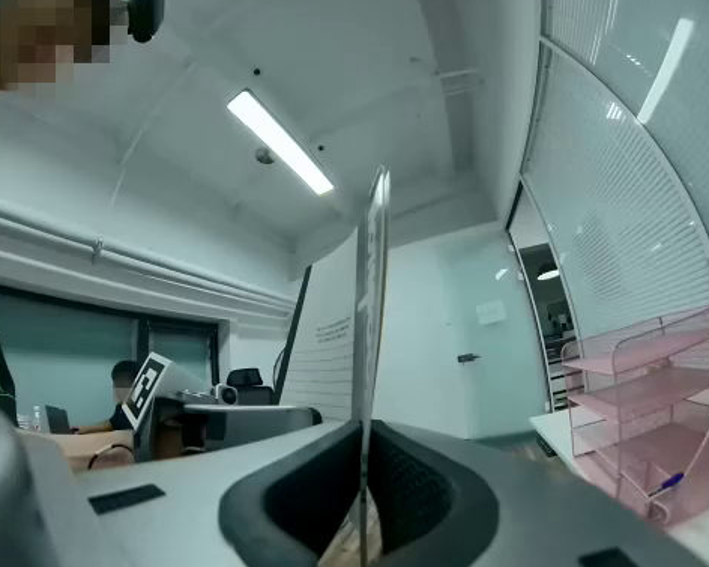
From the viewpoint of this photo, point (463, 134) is 2.2 metres away.
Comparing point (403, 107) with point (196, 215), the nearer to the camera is point (403, 107).
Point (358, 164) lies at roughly 2.6 metres from the camera.
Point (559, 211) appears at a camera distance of 1.1 metres.
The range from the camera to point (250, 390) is 1.8 metres.
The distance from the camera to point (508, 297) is 2.0 metres.
